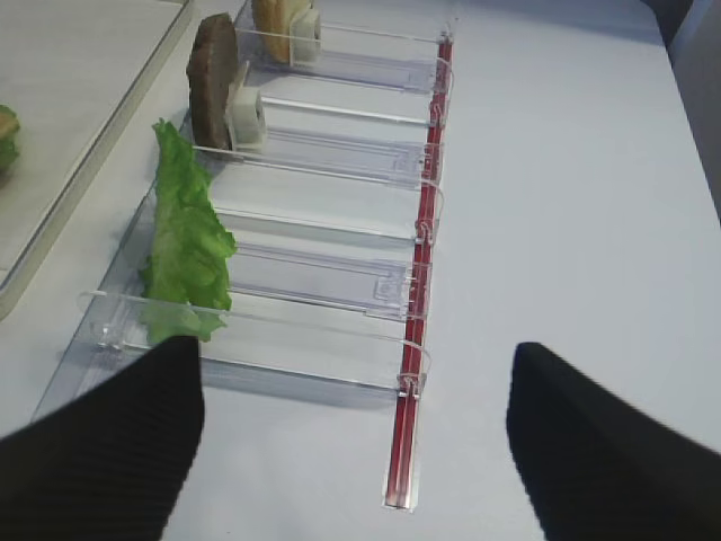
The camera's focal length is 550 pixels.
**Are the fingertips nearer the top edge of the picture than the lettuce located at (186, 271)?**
no

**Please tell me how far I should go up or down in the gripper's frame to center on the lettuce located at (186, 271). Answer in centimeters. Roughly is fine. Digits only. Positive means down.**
4

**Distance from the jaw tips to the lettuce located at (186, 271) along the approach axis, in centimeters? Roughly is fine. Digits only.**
15

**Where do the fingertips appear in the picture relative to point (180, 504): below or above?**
above

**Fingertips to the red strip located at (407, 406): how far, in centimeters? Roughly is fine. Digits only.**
18

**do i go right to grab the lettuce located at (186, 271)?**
no

